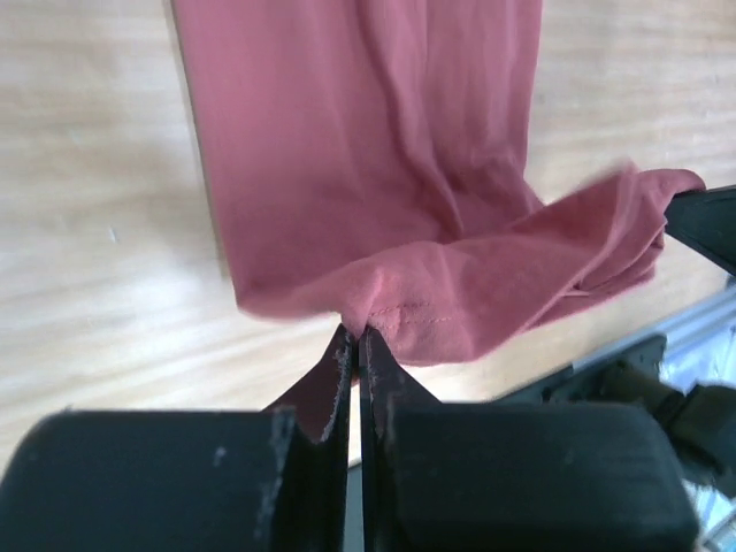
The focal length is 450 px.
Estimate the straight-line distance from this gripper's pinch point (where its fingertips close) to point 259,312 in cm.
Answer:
10.6

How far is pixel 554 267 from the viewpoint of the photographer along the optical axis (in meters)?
0.182

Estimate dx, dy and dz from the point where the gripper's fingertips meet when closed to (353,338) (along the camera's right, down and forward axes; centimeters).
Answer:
(-0.1, -0.1, -2.0)

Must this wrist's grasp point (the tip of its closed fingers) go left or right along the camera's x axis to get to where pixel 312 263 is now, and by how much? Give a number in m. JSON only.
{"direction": "left", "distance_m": 0.027}

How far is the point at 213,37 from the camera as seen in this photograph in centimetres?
20.1

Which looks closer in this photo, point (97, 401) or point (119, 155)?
point (119, 155)

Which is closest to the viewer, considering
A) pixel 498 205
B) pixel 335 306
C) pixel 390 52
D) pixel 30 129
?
pixel 335 306

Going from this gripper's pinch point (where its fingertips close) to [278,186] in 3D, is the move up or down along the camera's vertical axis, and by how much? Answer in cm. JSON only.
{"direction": "up", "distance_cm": 6.5}

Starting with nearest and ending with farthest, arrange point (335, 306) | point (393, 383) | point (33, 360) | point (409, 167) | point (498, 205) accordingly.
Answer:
point (393, 383), point (335, 306), point (33, 360), point (409, 167), point (498, 205)

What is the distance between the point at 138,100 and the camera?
0.195 m

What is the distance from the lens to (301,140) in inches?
9.10

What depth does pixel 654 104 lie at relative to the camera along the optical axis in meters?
0.383

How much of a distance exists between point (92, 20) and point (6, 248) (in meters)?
0.100

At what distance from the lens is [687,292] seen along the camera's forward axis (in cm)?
52.3

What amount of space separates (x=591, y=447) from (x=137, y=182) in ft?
0.716

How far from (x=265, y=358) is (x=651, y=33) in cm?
38.2

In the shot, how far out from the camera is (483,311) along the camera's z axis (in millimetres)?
177

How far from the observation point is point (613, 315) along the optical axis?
453 millimetres

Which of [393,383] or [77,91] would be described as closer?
[393,383]

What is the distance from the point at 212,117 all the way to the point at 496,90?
0.173 meters

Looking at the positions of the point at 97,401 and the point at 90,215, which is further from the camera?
the point at 97,401

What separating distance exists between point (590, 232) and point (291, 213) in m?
0.143

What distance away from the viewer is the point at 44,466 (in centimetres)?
3.1

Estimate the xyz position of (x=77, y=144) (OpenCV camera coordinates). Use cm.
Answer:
(-12.3, -5.7, 18.9)

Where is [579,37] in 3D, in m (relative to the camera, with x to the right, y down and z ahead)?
(0.148, -0.170, 0.315)

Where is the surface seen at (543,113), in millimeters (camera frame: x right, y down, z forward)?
(124, -118, 320)

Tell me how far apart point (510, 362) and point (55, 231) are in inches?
13.27
